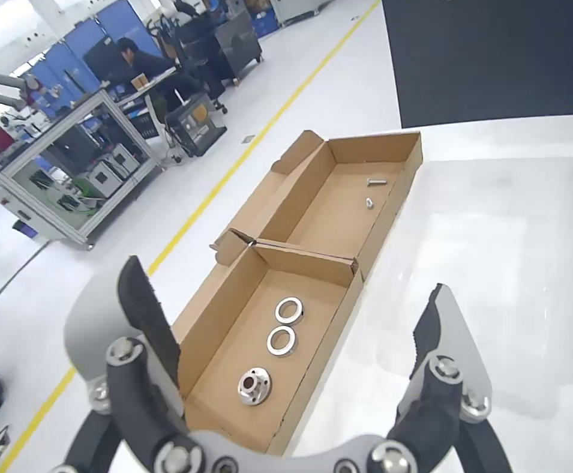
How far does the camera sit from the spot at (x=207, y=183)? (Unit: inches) 102.1
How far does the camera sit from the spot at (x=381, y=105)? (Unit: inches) 90.4
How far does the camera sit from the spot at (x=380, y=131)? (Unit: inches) 81.5
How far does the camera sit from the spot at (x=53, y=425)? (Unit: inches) 55.7
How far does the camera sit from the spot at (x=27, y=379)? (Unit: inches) 70.1
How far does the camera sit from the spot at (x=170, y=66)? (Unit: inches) 126.4
